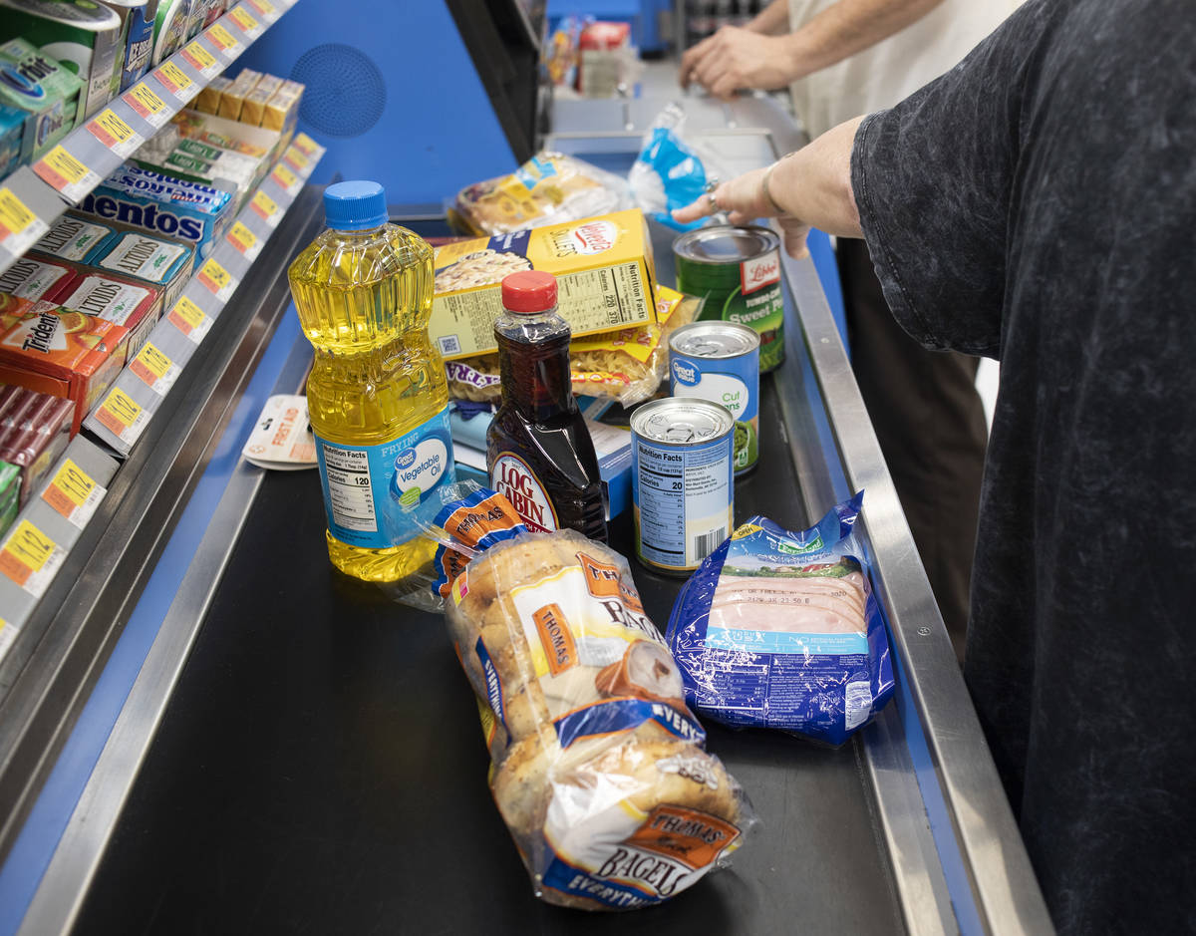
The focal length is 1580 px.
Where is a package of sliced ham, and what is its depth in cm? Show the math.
Location: (783, 631)
Opposite edges: (761, 518), (805, 737)
Size in the image = sqrt((805 - 761)^2 + (737 - 518)^2) = 223 px
Physical size: about 14.0 cm
Distance from the camera = focal length * physical size / size in the image = 1580 * 14.0 / 223 = 99.2 cm
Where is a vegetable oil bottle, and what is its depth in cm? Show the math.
Location: (373, 383)
Opposite edges: (355, 182), (388, 580)
Size in the image = sqrt((388 - 355)^2 + (580 - 182)^2) = 399 px
Physical size: about 28.0 cm
Distance from the camera = focal length * physical size / size in the image = 1580 * 28.0 / 399 = 110.9 cm
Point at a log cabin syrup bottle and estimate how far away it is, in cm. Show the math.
Location: (540, 418)
Opposite edges: (519, 274), (557, 528)
Size in the image = sqrt((557 - 519)^2 + (528 - 274)^2) = 257 px
Physical size: about 17.2 cm
Distance from the camera = focal length * physical size / size in the image = 1580 * 17.2 / 257 = 105.7 cm
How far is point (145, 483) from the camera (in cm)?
110.4
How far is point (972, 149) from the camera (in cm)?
93.2
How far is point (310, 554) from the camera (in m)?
1.149
